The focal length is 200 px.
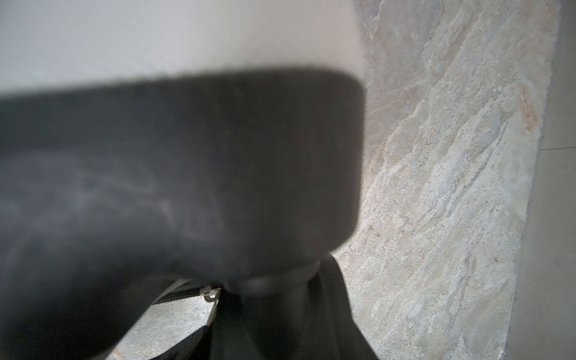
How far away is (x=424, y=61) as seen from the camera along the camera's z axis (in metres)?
0.238

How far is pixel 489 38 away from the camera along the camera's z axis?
244 millimetres

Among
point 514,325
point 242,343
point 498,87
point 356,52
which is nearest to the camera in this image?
point 242,343

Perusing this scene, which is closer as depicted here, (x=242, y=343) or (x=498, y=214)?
(x=242, y=343)

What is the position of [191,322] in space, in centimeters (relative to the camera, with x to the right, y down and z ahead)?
(-10.0, 14.0, 23.6)

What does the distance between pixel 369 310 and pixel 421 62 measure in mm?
289

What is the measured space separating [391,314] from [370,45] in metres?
0.308

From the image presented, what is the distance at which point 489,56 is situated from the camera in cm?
24.6

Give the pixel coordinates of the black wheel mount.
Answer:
(187,156)

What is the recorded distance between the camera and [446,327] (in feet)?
0.892

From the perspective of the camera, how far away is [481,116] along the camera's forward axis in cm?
25.1

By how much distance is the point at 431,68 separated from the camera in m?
0.240

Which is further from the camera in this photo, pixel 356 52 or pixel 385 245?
pixel 385 245

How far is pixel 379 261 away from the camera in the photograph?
0.833 ft

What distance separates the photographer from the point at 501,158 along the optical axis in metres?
0.258

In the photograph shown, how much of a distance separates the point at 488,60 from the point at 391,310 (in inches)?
12.33

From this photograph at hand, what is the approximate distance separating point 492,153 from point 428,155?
88 millimetres

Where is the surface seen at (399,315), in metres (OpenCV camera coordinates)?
(0.160, 0.148, 0.263)
